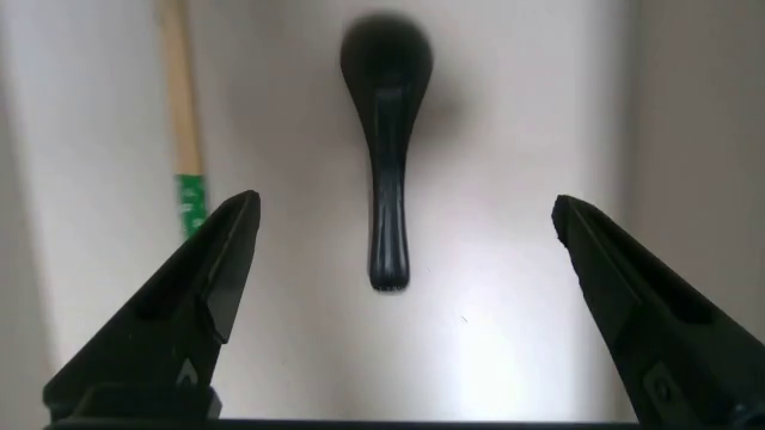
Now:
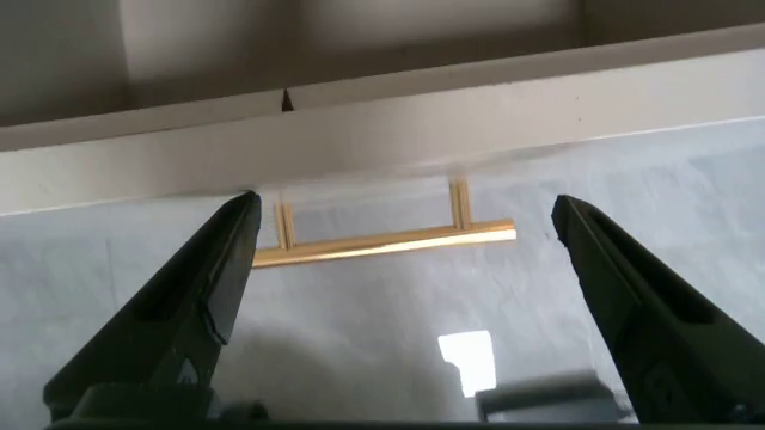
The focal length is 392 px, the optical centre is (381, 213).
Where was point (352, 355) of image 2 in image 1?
[287, 413]
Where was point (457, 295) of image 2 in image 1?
[424, 351]
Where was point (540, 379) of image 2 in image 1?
out of view
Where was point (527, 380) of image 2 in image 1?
out of view
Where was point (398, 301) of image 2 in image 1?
[350, 354]
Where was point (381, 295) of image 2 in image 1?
[329, 346]
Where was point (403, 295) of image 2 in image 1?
[356, 347]
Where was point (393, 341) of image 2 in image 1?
[341, 399]
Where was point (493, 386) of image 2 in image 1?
out of view
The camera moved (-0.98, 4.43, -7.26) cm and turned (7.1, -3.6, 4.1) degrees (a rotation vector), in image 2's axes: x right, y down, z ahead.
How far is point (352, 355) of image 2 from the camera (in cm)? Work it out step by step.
Match in image 1: (287, 413)
Lens distortion: small
Without the rotation = (287, 413) rotated by (-7.1, 3.6, -4.1) degrees = (324, 482)
Disparity in y = 482 − 355 = 127 px
Pixels from centre = 482 − 213 = 269 px
Depth = (focal length × move down − pixels from centre × move ahead) / disparity = (392 × 4.43 − 269 × (-7.26)) / 127 = (1736.56 − (-1952.94)) / 127 = 3689.5 / 127 = 29.1 cm
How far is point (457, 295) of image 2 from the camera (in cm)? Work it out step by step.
Match in image 1: (424, 351)
Lens distortion: small
Without the rotation = (424, 351) rotated by (-7.1, 3.6, -4.1) degrees = (464, 405)
Disparity in y = 405 − 295 = 110 px
Pixels from centre = 405 − 213 = 192 px
Depth = (focal length × move down − pixels from centre × move ahead) / disparity = (392 × 4.43 − 192 × (-7.26)) / 110 = (1736.56 − (-1393.92)) / 110 = 3130.48 / 110 = 28.5 cm
